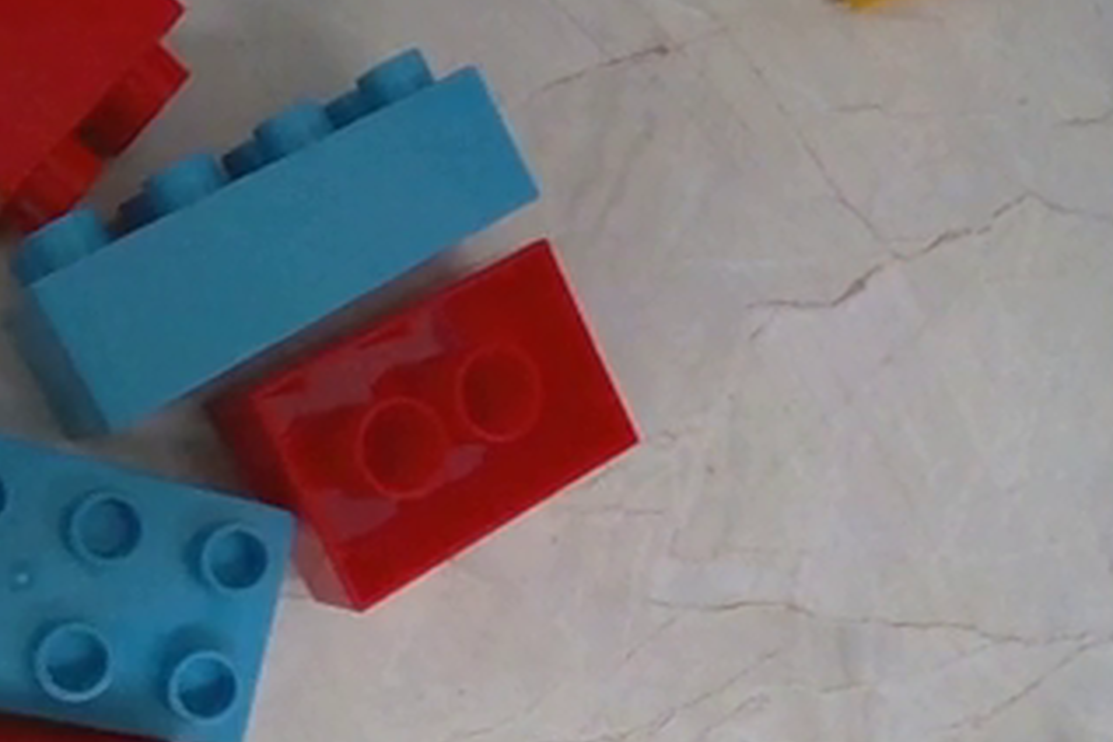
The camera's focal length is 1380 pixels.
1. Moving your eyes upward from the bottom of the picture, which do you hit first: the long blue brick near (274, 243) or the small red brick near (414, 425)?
The small red brick
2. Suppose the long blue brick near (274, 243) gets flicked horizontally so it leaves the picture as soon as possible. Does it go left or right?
Left
